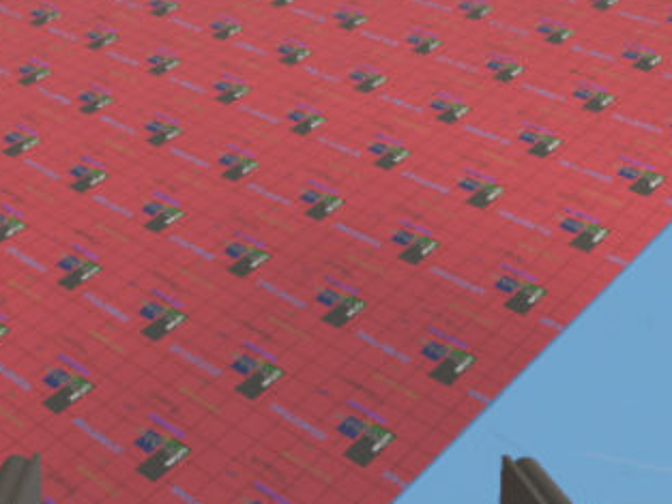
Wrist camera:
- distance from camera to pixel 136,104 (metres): 1.95
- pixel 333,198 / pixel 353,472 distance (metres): 0.53
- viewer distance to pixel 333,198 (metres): 1.72
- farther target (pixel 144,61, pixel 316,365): pixel 144,61
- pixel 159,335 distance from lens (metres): 1.48
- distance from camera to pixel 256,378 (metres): 1.42
